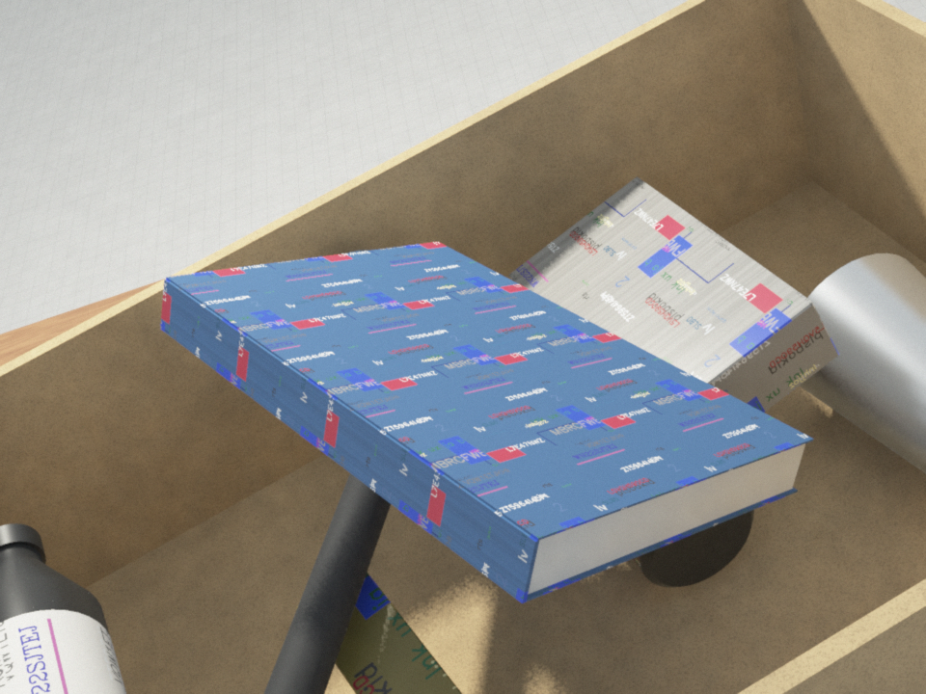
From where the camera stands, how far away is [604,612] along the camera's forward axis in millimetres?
663

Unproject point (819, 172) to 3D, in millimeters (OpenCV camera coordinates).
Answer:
(236, -116, 837)

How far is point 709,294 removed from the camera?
62.8cm

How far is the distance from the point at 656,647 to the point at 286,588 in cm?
22.5

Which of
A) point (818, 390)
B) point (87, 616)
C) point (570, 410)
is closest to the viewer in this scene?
point (570, 410)

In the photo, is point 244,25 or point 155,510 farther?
point 244,25

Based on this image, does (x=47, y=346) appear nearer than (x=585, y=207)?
Yes

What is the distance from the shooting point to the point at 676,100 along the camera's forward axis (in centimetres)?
76.9

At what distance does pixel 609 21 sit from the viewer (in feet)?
9.23

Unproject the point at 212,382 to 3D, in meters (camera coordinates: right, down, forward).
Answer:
(-0.147, 0.021, 0.743)

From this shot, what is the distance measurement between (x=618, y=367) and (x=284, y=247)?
0.763 feet

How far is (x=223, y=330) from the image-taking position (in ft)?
1.80

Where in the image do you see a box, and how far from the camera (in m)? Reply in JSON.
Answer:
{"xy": [683, 296], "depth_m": 0.637}

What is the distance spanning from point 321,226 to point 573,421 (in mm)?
259

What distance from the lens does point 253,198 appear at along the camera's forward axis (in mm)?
2743

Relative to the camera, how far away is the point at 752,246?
0.83 m

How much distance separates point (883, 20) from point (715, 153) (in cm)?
15.2

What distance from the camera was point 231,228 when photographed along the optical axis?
2683mm
